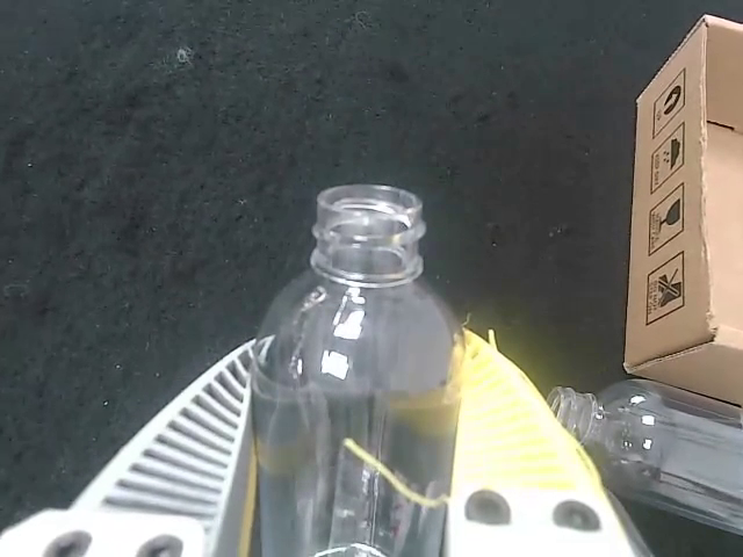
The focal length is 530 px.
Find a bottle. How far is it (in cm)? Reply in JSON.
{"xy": [664, 446], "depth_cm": 17.1}
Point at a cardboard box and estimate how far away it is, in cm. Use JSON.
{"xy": [685, 302], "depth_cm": 18.3}
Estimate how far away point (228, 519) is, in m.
0.08
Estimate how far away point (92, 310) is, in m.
0.20
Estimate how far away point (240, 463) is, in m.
0.09
